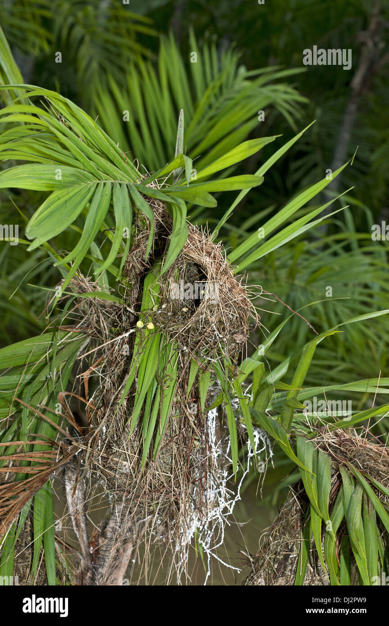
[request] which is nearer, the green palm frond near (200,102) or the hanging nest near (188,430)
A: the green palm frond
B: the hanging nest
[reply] B: the hanging nest
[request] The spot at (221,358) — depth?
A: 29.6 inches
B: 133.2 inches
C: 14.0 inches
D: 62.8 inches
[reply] A: 29.6 inches
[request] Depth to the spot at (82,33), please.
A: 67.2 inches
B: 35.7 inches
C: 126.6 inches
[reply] A: 67.2 inches
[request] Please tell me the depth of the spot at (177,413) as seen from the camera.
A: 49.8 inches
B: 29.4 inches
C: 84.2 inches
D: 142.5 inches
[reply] B: 29.4 inches
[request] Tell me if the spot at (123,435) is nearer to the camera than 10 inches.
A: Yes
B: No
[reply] B: No
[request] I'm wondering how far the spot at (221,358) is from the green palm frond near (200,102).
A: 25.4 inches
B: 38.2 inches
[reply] A: 25.4 inches
